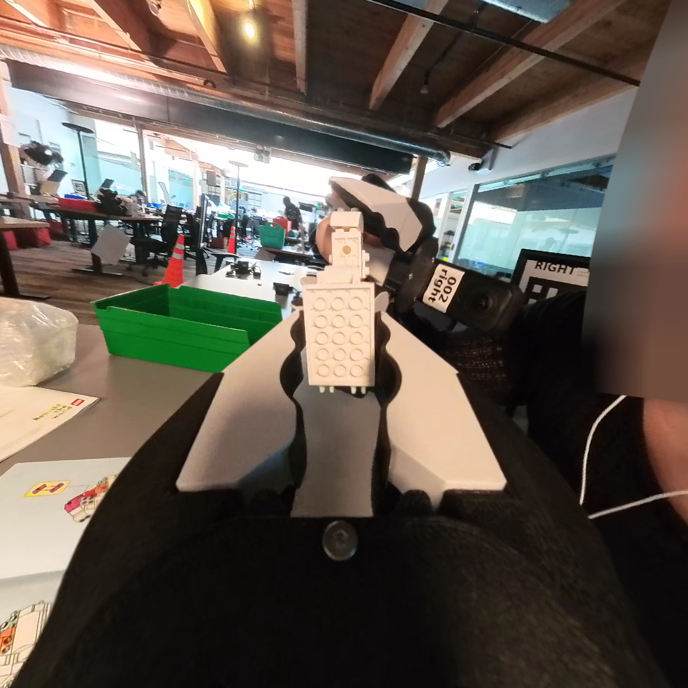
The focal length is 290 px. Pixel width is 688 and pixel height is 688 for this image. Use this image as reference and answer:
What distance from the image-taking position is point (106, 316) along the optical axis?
1.658 feet

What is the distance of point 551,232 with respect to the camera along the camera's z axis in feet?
14.52

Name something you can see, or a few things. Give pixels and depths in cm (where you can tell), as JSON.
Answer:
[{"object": "white studded plastic lego model", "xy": [339, 337], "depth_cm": 12.1}, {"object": "clear plastic bag", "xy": [31, 342]}, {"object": "grey table", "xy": [123, 380], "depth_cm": 47.9}, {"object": "green bin", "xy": [175, 331], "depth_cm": 50.6}]

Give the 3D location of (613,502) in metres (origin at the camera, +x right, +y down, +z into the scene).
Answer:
(0.227, 0.134, 0.243)

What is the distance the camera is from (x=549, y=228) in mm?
4467

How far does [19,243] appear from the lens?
4314 mm

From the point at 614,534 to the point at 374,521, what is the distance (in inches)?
11.69

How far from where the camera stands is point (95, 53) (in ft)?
14.49

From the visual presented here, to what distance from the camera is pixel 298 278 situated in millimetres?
2286

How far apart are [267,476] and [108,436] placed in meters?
0.42

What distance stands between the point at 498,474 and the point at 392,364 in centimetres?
4.6

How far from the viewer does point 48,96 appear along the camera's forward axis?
4.71 m

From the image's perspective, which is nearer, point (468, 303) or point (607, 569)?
point (607, 569)

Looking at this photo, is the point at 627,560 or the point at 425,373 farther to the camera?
the point at 627,560

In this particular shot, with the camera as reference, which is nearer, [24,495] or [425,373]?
[425,373]

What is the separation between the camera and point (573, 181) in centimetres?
418.7

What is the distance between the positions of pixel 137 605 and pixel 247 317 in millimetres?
696

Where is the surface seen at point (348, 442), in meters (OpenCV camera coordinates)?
(0.007, 0.147, 0.431)
